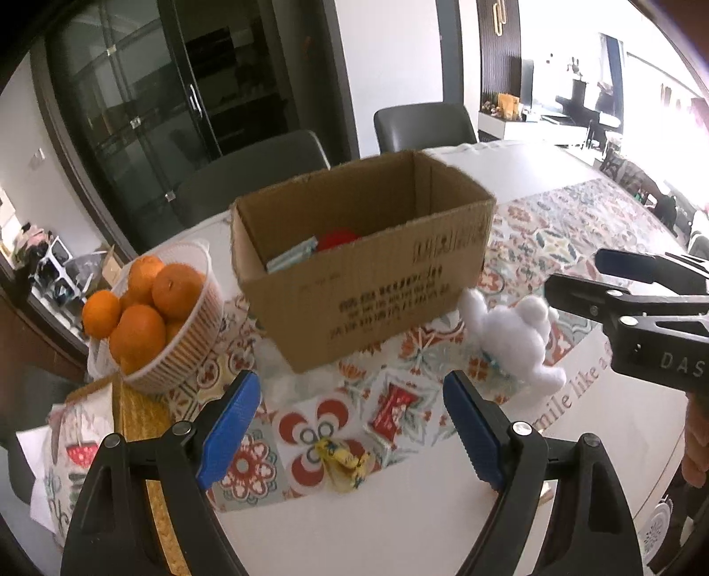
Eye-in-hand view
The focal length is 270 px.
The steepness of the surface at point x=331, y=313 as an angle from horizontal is 89°.
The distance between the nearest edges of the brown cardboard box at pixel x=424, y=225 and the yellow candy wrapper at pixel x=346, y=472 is 7.7 centimeters.
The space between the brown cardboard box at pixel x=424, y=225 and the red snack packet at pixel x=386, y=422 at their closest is 5.0 centimeters.
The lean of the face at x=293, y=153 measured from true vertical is 22°.
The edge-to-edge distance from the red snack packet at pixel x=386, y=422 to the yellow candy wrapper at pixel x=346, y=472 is 2.1 centimeters.
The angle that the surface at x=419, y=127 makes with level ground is 59°.
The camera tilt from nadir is 41°.
